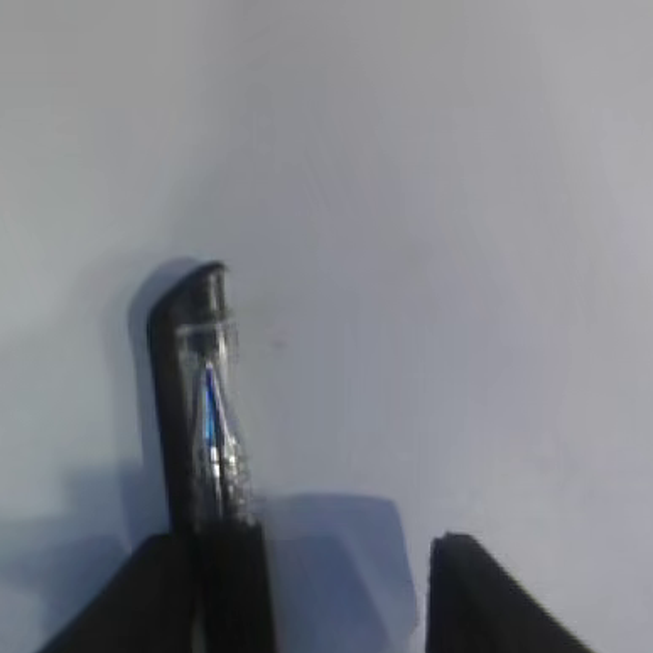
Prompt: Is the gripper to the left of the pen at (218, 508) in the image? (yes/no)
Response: No

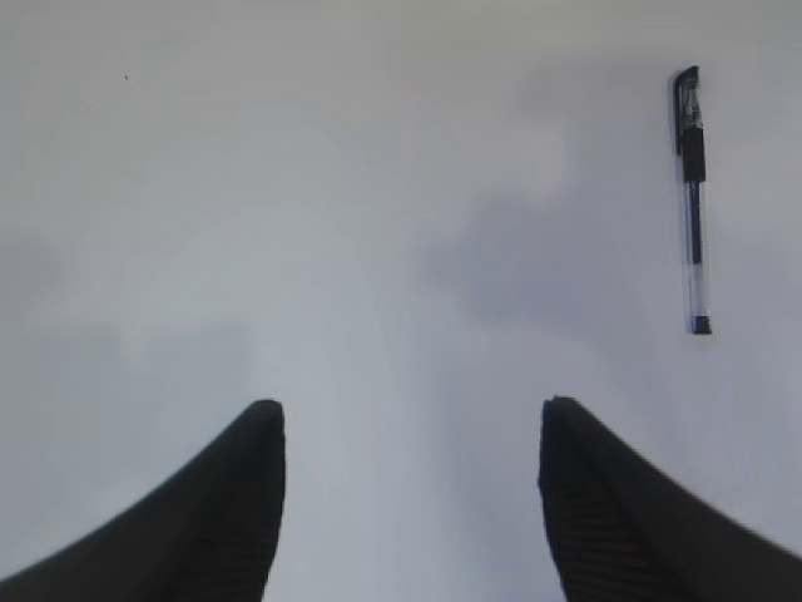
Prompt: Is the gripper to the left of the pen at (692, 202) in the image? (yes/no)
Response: Yes

